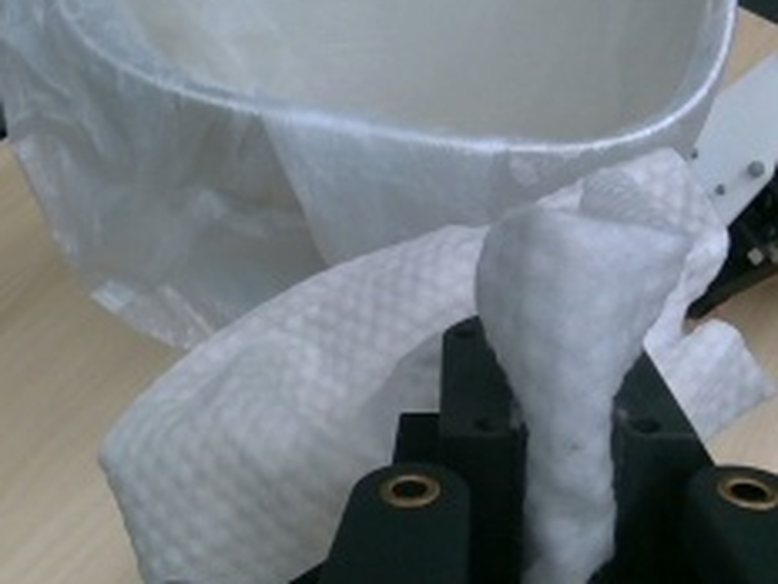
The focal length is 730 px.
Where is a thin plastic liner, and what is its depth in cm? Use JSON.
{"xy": [199, 119], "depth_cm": 19.1}
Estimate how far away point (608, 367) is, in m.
0.08
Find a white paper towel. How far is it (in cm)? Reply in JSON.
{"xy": [246, 444], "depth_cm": 12.2}
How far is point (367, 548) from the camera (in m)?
0.06
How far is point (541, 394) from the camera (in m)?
0.08
